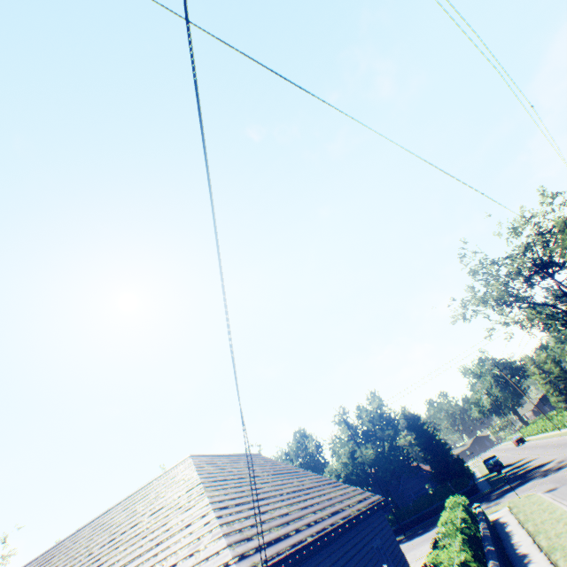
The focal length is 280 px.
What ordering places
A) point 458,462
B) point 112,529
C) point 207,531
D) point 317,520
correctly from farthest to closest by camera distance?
1. point 458,462
2. point 112,529
3. point 317,520
4. point 207,531

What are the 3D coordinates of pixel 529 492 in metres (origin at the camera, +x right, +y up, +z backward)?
(16.52, -14.02, -19.05)

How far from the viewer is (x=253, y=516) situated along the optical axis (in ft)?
23.3

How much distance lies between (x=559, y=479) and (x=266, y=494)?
20.9m

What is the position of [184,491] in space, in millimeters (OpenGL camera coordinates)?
(-3158, -6641, -9062)

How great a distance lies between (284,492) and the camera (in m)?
9.89

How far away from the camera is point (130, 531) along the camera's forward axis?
907 centimetres

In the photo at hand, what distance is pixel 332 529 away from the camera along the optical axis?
25.1 ft

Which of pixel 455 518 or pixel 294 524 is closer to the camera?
pixel 294 524

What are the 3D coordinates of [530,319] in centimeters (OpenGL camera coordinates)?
(3449, -502, -3962)

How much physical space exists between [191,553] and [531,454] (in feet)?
161

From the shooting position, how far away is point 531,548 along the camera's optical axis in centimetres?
1067

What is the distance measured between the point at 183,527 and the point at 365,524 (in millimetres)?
6607

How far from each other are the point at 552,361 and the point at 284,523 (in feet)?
310

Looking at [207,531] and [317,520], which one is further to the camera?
[317,520]

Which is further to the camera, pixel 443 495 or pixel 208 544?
pixel 443 495

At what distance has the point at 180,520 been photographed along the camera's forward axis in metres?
7.55

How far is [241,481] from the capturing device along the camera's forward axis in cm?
995

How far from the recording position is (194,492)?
8531mm

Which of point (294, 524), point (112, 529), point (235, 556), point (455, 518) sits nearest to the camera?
point (235, 556)

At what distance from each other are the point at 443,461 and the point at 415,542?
12888 millimetres

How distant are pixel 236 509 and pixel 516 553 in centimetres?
1182

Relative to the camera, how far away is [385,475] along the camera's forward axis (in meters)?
34.4
